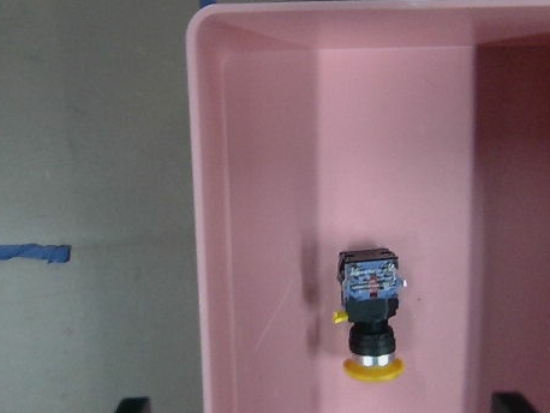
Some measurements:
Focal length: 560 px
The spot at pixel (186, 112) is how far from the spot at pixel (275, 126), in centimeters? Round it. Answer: Approx. 6 cm
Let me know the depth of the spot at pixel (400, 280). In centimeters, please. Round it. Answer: Approx. 33 cm
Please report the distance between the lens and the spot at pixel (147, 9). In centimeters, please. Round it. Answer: Approx. 33 cm
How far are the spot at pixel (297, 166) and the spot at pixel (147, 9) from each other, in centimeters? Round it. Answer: Approx. 13 cm
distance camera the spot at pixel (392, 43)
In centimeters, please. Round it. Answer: Approx. 33 cm
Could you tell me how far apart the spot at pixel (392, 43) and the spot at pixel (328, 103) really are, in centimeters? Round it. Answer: Approx. 5 cm
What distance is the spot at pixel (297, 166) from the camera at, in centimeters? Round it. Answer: Approx. 35 cm
